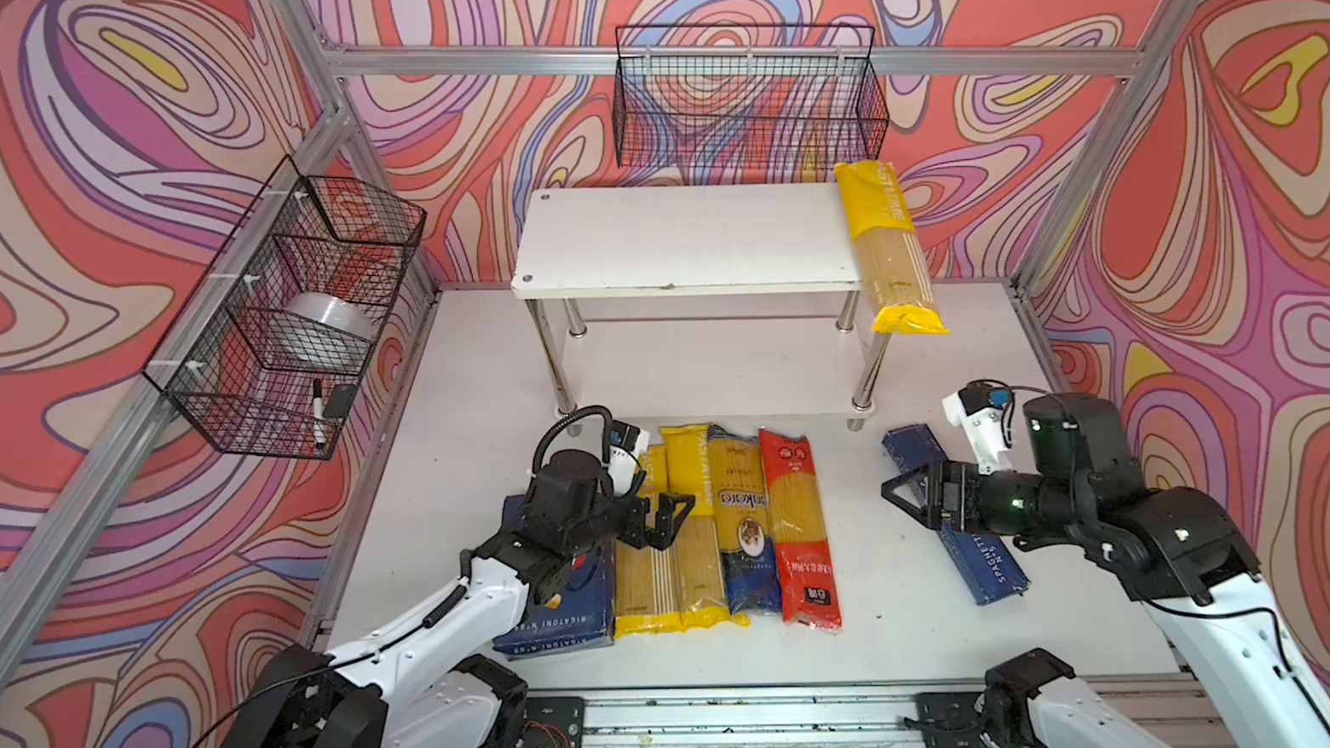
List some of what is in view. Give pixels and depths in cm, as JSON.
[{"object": "white two-tier shelf", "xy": [772, 239], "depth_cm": 80.2}, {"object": "silver tape roll", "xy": [321, 316], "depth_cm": 74.8}, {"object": "blue Ankara spaghetti bag", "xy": [746, 502], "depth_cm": 91.3}, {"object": "blue Barilla rigatoni box", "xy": [580, 612], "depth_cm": 77.3}]
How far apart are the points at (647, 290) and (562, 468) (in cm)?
23.1
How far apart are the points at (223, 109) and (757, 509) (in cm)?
84.8
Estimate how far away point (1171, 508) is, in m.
0.457
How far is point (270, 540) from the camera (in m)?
0.814
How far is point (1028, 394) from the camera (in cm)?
108.3
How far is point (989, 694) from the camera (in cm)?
67.8
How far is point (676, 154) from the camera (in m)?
1.072
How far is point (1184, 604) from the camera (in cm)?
42.7
